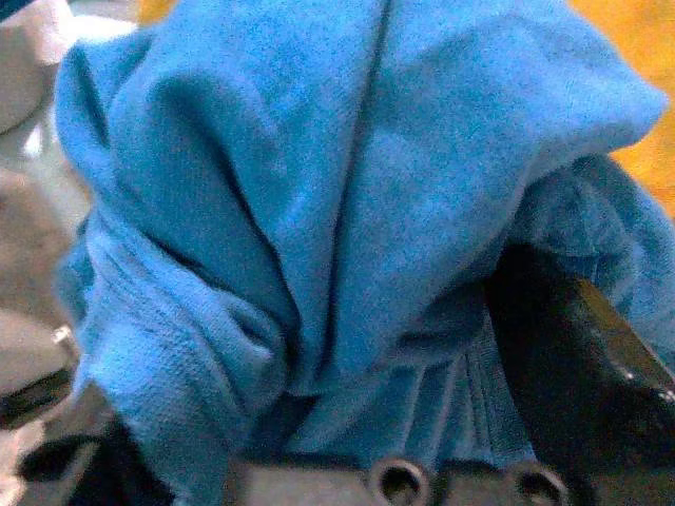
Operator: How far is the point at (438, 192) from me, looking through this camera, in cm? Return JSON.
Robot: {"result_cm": 6.5}
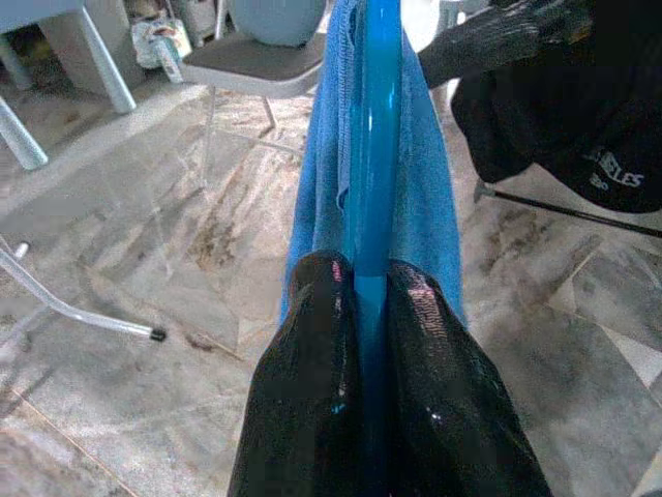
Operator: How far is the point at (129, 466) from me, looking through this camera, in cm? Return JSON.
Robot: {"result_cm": 78.0}
